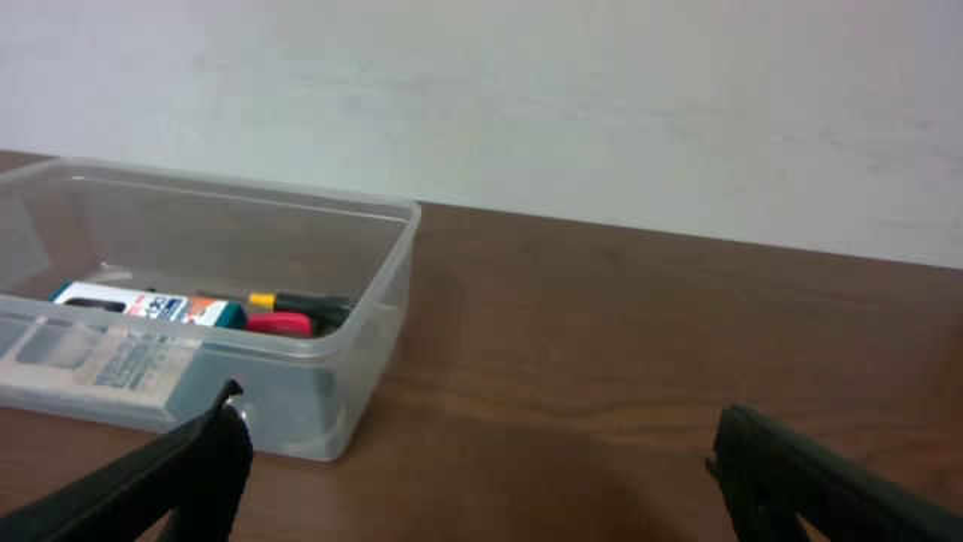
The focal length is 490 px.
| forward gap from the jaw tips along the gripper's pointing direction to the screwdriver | 255 millimetres. |
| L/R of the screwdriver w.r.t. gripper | Left. |
